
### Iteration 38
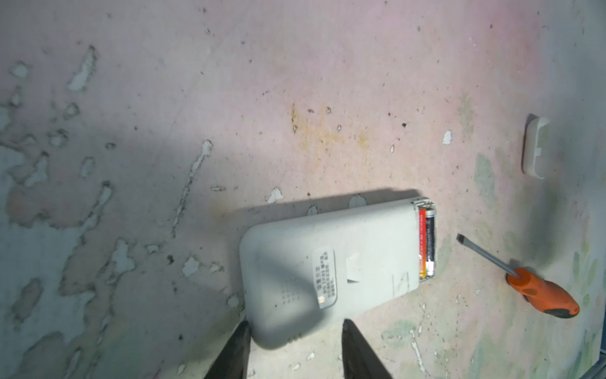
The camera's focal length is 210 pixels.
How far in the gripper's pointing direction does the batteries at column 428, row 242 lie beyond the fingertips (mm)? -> Approximately 53 mm
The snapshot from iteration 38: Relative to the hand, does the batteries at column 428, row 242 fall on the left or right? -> Right

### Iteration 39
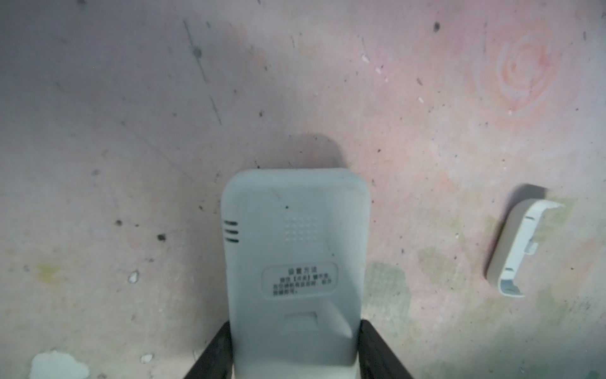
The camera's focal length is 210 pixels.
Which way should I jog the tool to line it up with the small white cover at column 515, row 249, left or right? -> Right
